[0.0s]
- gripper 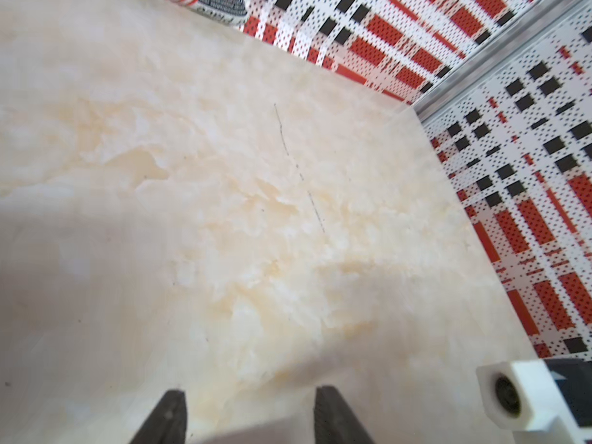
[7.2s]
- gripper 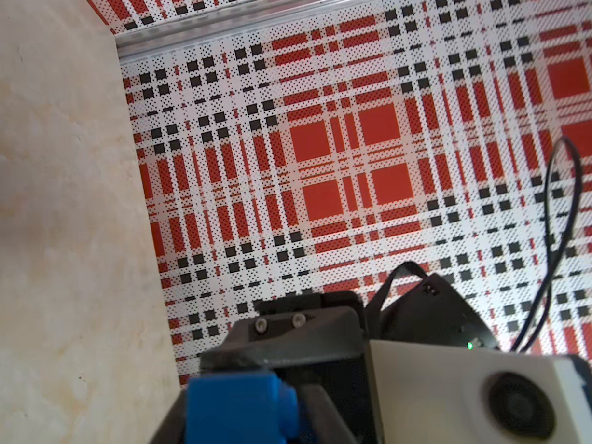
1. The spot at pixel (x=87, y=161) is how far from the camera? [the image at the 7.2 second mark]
Approximately 38.0 cm.
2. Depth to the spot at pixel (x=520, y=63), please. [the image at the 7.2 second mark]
Approximately 71.2 cm.
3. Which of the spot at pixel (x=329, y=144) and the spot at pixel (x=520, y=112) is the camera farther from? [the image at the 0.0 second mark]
The spot at pixel (x=520, y=112).
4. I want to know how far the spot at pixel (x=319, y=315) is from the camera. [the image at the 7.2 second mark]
Approximately 15.8 cm.
